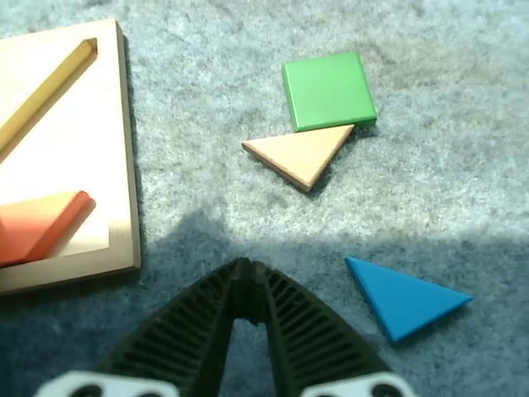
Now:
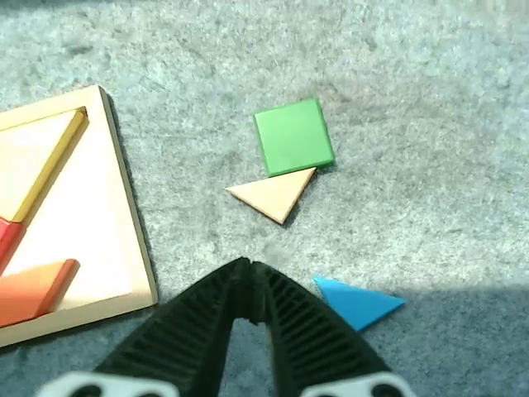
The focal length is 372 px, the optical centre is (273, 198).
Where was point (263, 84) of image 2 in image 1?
[295, 43]
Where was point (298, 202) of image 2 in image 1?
[330, 166]
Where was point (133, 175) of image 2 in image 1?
[133, 129]
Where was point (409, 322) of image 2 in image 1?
[477, 332]
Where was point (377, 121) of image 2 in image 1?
[427, 86]
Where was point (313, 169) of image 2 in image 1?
[351, 126]
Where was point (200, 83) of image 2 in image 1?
[224, 38]
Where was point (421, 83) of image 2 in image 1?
[477, 49]
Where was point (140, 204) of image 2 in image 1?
[137, 161]
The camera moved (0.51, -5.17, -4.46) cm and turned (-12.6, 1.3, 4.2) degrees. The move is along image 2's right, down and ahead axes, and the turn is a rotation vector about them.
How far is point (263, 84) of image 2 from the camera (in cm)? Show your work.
In image 1: (295, 43)
Lens distortion: small
With the camera's turn undone = (295, 43) rotated by (12.6, -1.3, -4.2) degrees = (273, -65)
Parallax in y = -65 − 84 = -149 px
Pixels from centre = -65 − 198 = -263 px
Depth = (focal length × move down − pixels from centre × move ahead) ÷ parallax = (372 × (-5.17) − (-263) × (-4.46)) ÷ (-149) = (-1923.24 − 1172.98) ÷ (-149) = -3096.22 ÷ (-149) = 20.8 cm
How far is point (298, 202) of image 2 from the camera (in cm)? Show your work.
In image 1: (330, 166)
Lens distortion: small
With the camera's turn undone = (330, 166) rotated by (12.6, -1.3, -4.2) degrees = (318, 77)
Parallax in y = 77 − 202 = -125 px
Pixels from centre = 77 − 198 = -121 px
Depth = (focal length × move down − pixels from centre × move ahead) ÷ parallax = (372 × (-5.17) − (-121) × (-4.46)) ÷ (-125) = (-1923.24 − 539.66) ÷ (-125) = -2462.9 ÷ (-125) = 19.7 cm
